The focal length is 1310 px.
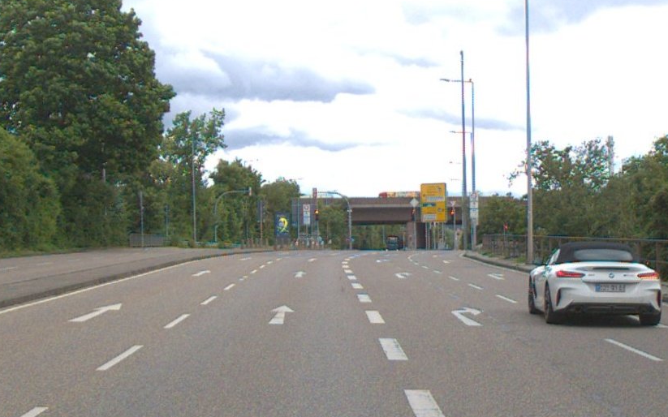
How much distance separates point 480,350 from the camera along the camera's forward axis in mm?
16889

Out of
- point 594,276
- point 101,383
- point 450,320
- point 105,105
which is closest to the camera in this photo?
point 101,383

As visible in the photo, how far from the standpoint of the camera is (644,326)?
2102cm

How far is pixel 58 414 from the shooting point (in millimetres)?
10957

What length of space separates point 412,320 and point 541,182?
36281mm

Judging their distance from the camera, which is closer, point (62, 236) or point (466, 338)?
point (466, 338)

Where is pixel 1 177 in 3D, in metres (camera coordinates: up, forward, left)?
(1.37, 61.15, 15.36)

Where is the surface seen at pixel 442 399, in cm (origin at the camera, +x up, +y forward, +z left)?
(-169, 1208, -101)

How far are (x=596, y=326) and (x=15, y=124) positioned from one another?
59902mm

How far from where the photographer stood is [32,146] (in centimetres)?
7564

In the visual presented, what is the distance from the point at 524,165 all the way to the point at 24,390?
150 ft

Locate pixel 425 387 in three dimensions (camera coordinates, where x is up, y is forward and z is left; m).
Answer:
(-1.68, 12.90, -0.90)

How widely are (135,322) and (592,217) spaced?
108ft

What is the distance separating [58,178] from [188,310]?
52137 millimetres

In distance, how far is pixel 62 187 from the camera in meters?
75.7

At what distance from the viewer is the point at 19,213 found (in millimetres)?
65581

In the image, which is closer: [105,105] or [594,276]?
[594,276]

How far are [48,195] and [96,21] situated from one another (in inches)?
453

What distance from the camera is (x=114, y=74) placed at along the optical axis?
254ft

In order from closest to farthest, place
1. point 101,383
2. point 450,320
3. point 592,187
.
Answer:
1. point 101,383
2. point 450,320
3. point 592,187

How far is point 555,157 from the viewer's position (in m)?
67.3

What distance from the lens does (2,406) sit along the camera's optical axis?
11543 millimetres

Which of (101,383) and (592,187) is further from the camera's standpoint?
(592,187)
